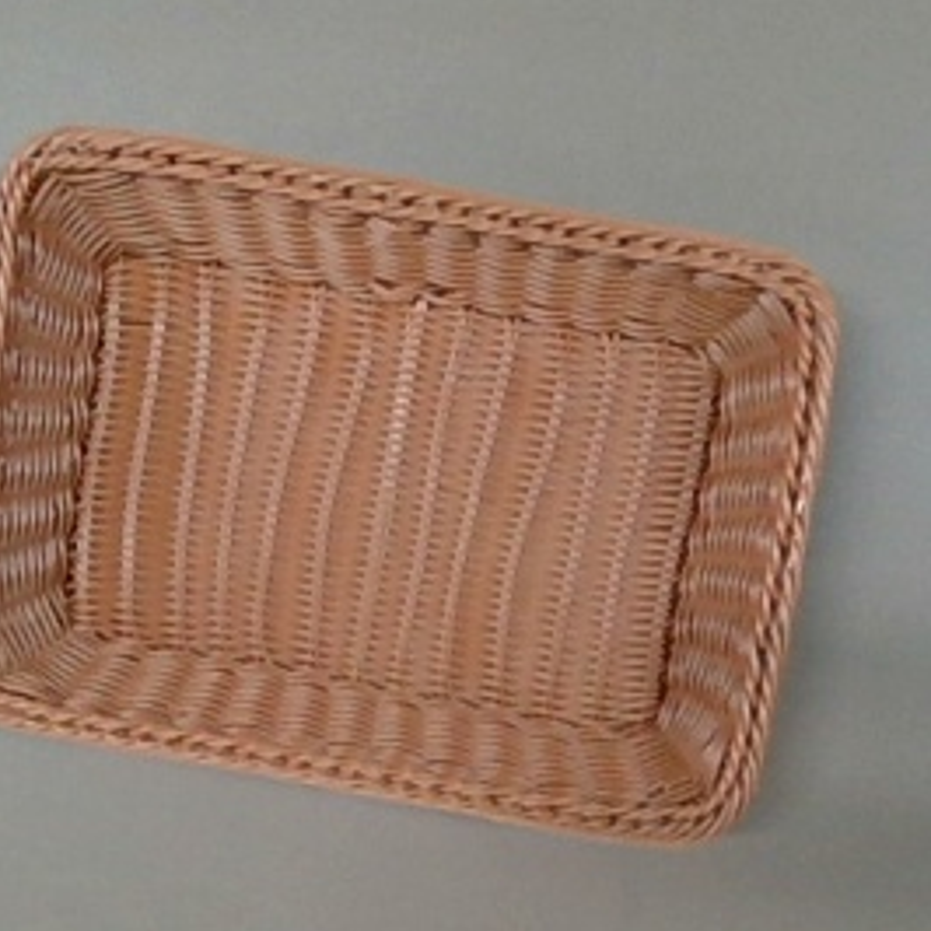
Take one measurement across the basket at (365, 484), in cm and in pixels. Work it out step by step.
True size: about 24.4 cm
Opposite edges: (325, 782), (433, 190)
Size in pixels = sqrt((433 - 325)^2 + (782 - 190)^2) = 602 px
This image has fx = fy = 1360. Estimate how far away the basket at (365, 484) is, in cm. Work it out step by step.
Distance = focal length * true size / size in pixels = 1360 * 24.4 / 602 = 55.1 cm
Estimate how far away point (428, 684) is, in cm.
61.5
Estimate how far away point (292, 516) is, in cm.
60.9
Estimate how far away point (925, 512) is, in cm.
60.9
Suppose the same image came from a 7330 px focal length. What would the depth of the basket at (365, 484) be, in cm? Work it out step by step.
Distance = focal length * true size / size in pixels = 7330 * 24.4 / 602 = 297.1 cm
